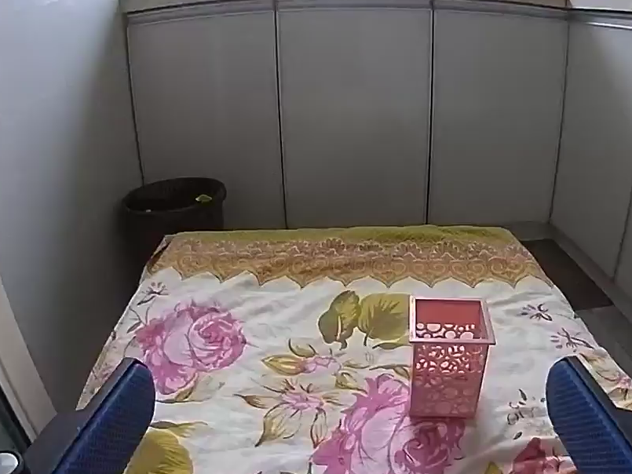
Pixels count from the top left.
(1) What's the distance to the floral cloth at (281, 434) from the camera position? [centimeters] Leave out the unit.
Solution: 43.6
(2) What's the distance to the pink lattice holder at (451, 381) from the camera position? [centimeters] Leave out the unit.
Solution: 43.4
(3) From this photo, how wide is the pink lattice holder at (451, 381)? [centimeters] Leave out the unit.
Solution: 6.9
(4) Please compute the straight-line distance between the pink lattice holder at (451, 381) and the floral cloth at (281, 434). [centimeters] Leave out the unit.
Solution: 17.1
